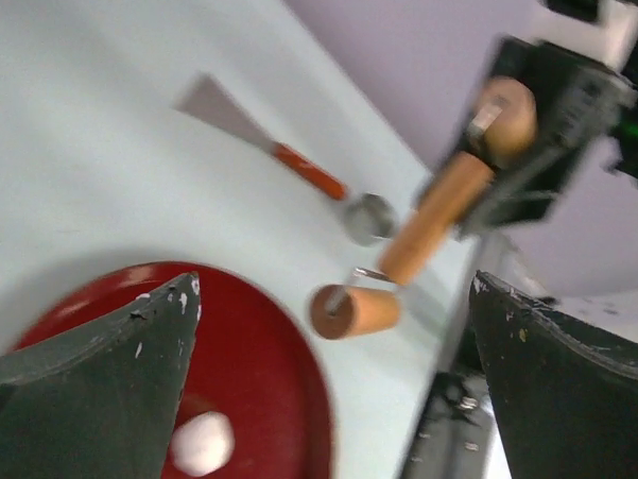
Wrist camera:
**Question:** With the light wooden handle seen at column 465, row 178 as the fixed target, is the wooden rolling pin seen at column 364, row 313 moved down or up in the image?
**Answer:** up

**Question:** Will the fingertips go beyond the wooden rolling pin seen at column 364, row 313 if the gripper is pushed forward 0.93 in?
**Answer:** no

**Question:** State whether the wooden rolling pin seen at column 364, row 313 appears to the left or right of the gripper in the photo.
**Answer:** right

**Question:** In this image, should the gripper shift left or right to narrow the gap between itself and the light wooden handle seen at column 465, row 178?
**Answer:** right

